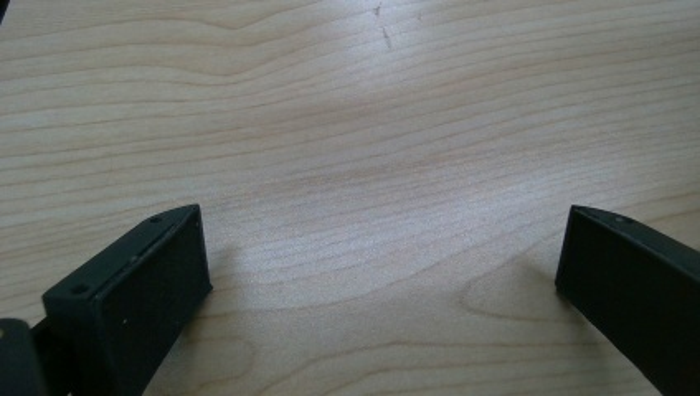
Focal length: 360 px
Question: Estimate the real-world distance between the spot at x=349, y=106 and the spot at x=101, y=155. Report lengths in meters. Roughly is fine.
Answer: 0.08

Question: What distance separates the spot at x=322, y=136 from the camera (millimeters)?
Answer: 116

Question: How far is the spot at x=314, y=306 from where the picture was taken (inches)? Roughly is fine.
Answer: 4

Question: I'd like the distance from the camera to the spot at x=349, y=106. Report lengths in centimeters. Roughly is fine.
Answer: 12

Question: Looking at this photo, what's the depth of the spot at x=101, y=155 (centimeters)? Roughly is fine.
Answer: 11

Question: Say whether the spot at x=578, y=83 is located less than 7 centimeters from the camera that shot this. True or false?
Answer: False

